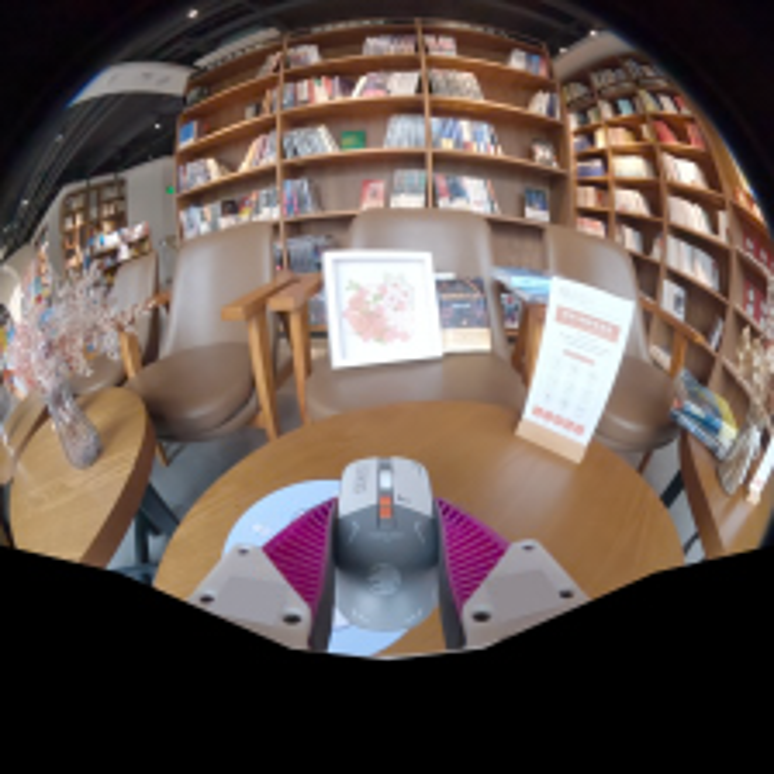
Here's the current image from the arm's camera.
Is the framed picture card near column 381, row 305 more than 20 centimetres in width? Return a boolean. True
